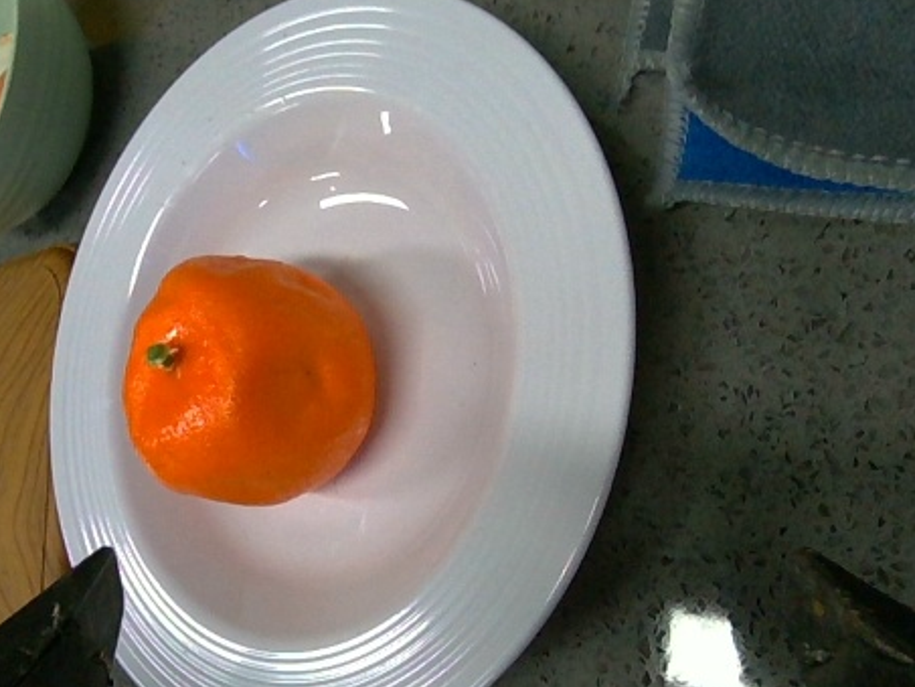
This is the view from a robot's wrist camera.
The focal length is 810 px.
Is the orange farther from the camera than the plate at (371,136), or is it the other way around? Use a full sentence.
Of the pair the orange and the plate at (371,136), the one farther out is the plate.
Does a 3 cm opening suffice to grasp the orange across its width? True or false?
false
